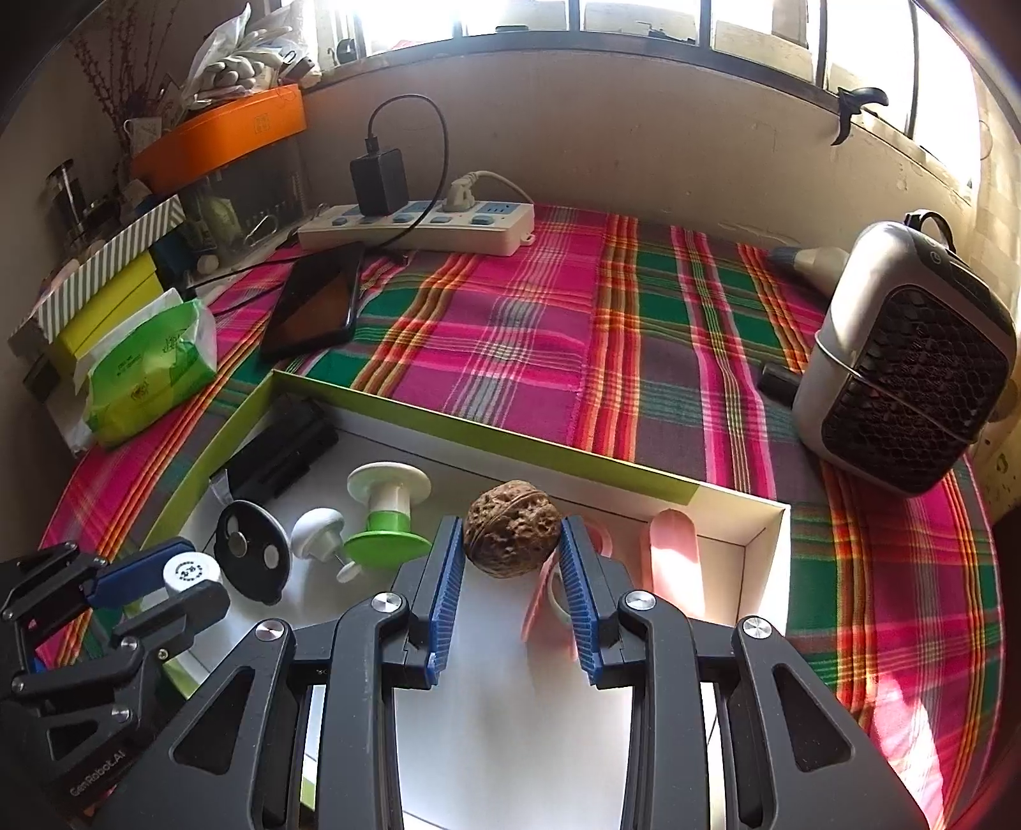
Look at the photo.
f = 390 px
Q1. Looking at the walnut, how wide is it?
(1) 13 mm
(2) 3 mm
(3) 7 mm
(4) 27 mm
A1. (4) 27 mm

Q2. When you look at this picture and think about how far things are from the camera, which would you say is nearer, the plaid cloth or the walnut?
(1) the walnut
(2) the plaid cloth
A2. (1) the walnut

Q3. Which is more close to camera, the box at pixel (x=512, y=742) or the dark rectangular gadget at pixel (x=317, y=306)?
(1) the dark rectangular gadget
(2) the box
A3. (2) the box

